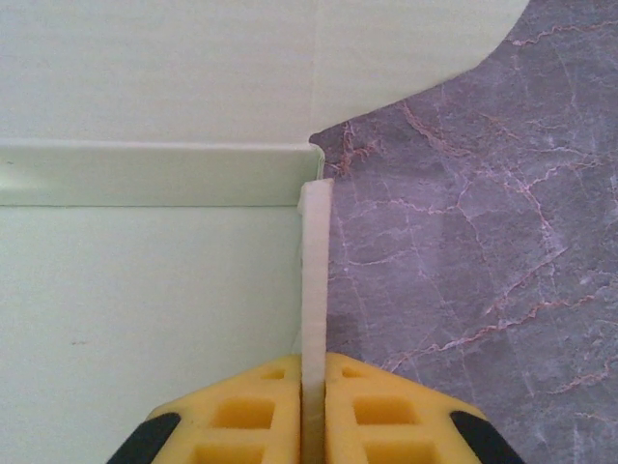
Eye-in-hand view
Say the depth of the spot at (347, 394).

Approx. 70 mm

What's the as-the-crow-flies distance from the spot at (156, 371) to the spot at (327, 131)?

Approx. 89 mm

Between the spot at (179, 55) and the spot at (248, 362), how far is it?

Approx. 97 mm

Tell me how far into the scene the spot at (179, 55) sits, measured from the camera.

Approx. 117 mm

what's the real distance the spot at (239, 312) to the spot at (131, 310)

Approx. 31 mm

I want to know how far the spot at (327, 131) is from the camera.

Approx. 122 mm

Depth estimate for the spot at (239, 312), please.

Approx. 113 mm

